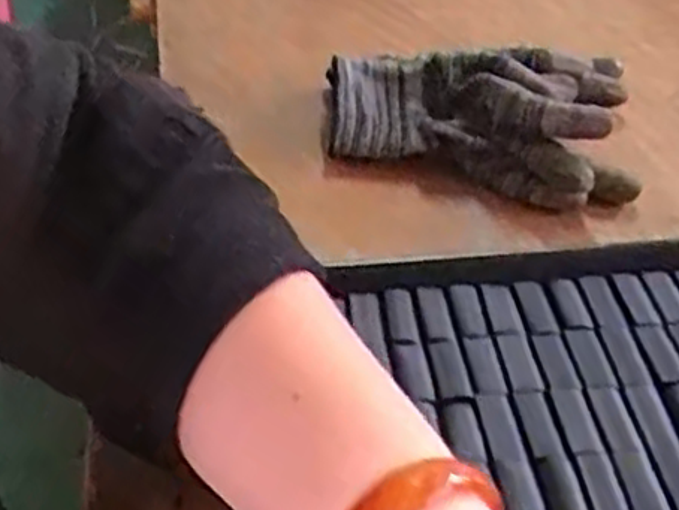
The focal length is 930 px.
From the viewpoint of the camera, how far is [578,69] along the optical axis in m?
0.546

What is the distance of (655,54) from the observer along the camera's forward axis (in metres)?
0.653

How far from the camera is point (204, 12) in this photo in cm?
64.4

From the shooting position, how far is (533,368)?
0.396 meters

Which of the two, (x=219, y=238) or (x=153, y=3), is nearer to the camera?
(x=219, y=238)

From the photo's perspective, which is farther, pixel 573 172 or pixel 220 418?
pixel 573 172

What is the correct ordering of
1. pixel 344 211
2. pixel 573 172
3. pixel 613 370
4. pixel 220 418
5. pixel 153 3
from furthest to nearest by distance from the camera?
pixel 153 3, pixel 344 211, pixel 573 172, pixel 613 370, pixel 220 418

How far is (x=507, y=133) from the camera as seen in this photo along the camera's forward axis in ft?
1.653

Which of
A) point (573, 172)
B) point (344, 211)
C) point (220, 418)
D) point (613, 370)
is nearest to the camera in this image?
point (220, 418)

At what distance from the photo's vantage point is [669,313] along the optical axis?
0.427 m

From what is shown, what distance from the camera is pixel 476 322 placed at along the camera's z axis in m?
0.419

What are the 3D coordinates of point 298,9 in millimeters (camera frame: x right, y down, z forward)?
(-30, -177, 665)

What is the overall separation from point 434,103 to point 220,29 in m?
0.191

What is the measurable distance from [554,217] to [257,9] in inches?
11.30

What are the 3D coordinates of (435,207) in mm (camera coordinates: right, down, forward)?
(52, -26, 507)

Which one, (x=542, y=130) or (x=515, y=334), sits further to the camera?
(x=542, y=130)

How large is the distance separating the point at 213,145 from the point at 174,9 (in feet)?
1.122

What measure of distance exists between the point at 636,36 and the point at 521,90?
19.8 cm

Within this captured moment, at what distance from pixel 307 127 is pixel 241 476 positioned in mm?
317

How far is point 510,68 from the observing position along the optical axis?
20.21 inches

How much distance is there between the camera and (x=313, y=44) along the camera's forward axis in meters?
0.617

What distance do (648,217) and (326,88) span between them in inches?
7.93

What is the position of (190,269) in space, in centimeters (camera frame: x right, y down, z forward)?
(-4.6, 0.5, 28.7)
